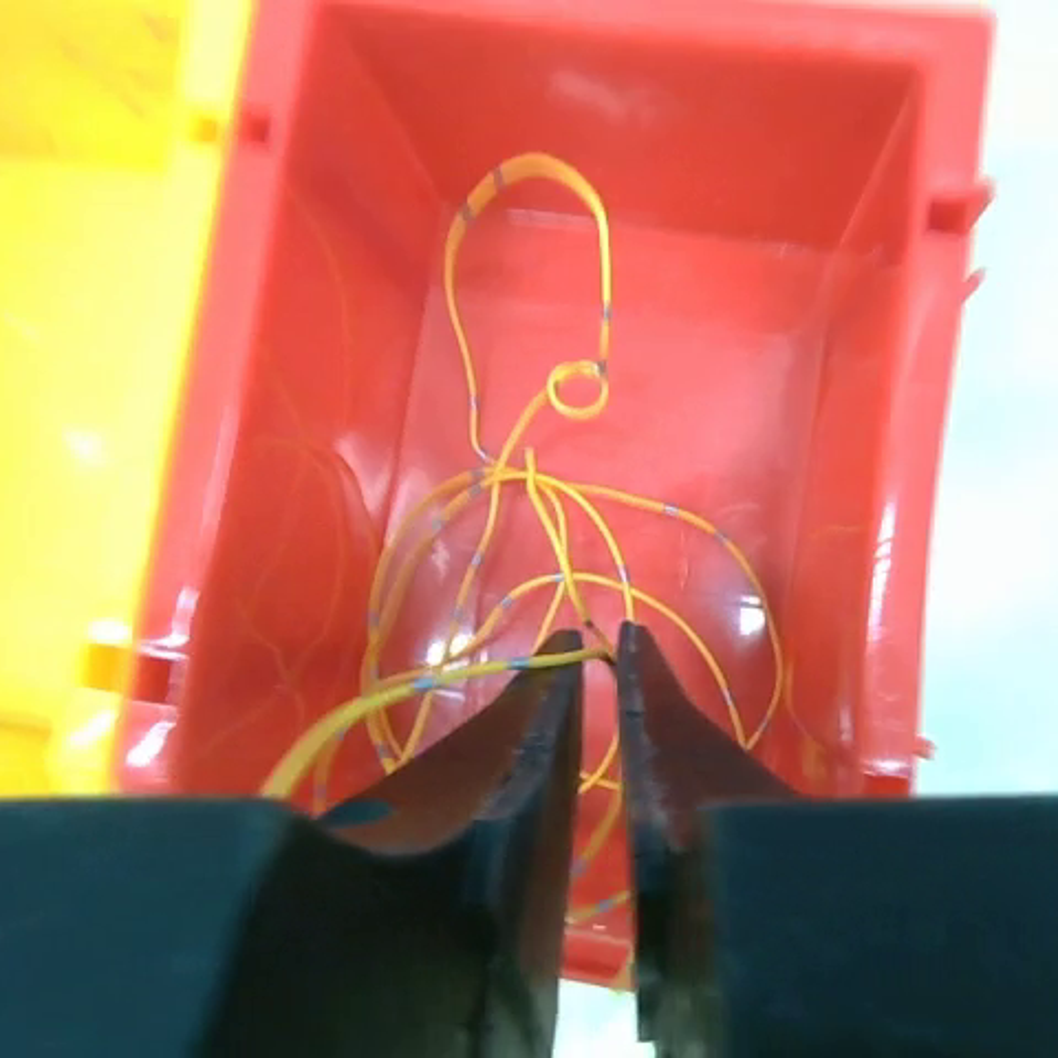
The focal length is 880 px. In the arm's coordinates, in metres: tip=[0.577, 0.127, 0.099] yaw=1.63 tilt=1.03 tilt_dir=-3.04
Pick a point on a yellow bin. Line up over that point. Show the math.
Yellow bin: at (76, 115)
Going straight down, the gripper lands at: (626, 653)
Gap right in the picture ≈ -0.126 m
Gap up in the picture ≈ 0.126 m
Picture right, in the arm's axes = (cos(yaw), sin(yaw)) = (cos(1.63), sin(1.63)) = (-0.059, 0.998)
Picture up, in the arm's axes = (-sin(yaw), cos(yaw)) = (-0.998, -0.059)
Move = gap right × picture right + gap up × picture up = -0.126 × (-0.059, 0.998) + 0.126 × (-0.998, -0.059) = (-0.118, -0.133) m
Target = tip + move = (0.577, 0.127) + (-0.118, -0.133) = (0.459, -0.006) m
Distance to move = √((-0.118)² + (-0.133)²) = 0.178 m
Lined up before the move (within 0.02 m)? 0.178 ≥ 0.02, so no
